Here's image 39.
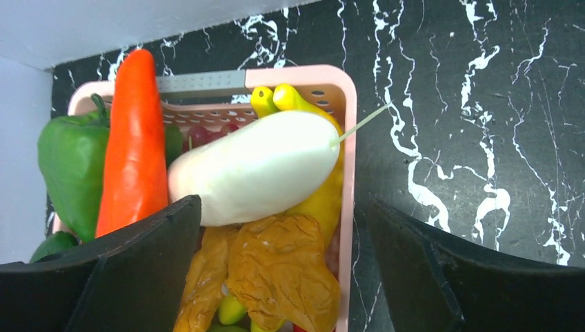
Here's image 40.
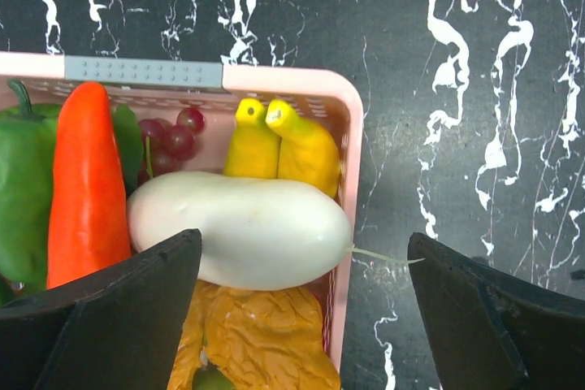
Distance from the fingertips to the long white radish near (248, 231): 1 inch.
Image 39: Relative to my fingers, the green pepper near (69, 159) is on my left.
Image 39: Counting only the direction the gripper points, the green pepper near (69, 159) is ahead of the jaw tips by 1 inch.
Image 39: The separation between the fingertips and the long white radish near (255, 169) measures 1 inch.
